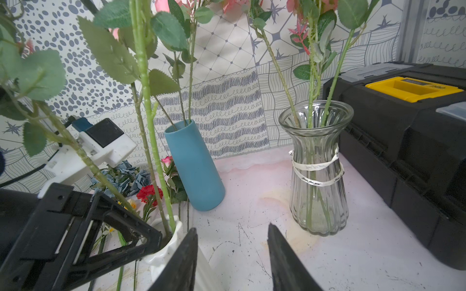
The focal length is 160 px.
<question>By how much, and which way, is the stem at pixel x=264, y=36 off to the side of the gripper?</question>
<answer>right by 5.6 cm</answer>
<question>By how much, and which way, is the black toolbox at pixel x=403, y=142 off to the side of the gripper?</question>
<answer>right by 25.6 cm</answer>
<question>By how much, and which way, is the blue vase off to the side of the gripper?</question>
<answer>left by 7.8 cm</answer>
<question>I'd like to know the vertical offset, gripper frame, from my fingers' line to the stem at pixel x=264, y=36.</question>
<answer>up by 11.4 cm</answer>
<question>From the tips of the fingers, how far forward along the approach axis is the stem at pixel x=264, y=36?</question>
<answer>26.4 cm</answer>
<question>In this picture, how far from the camera is the black toolbox?</question>
<answer>24.2 cm</answer>
